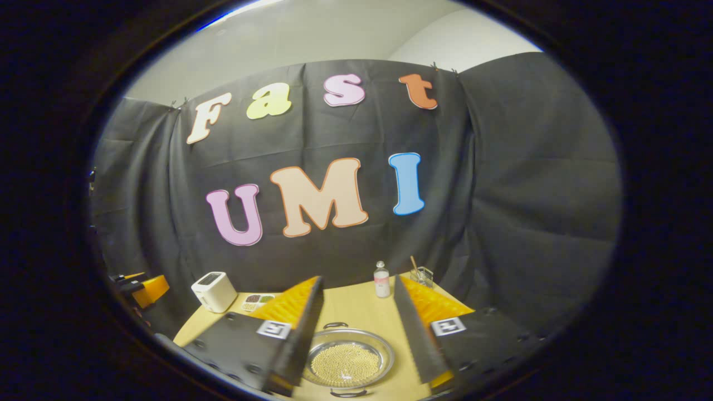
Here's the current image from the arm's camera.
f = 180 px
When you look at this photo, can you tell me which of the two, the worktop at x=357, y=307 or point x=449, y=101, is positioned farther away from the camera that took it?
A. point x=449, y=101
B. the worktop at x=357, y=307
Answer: A
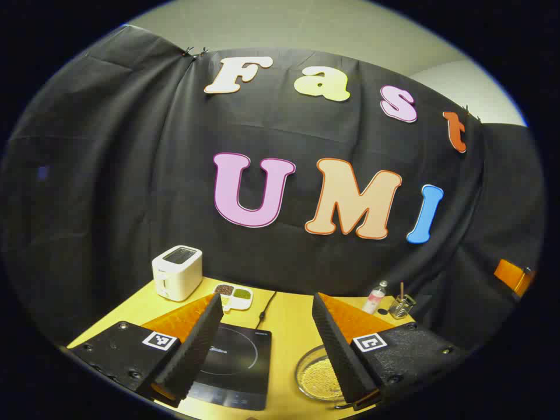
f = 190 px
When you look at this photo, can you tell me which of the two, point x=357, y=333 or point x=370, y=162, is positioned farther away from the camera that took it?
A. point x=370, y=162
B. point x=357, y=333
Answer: A
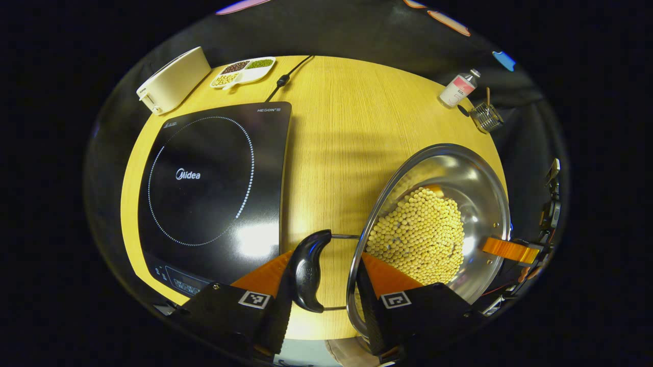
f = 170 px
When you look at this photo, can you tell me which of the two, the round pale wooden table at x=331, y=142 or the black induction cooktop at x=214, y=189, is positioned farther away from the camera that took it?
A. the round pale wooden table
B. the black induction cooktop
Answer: A
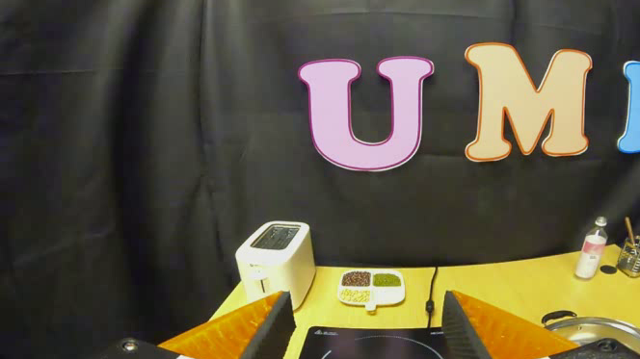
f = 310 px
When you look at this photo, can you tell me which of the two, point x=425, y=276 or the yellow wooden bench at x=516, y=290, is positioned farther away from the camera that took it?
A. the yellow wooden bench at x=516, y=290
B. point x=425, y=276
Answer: B
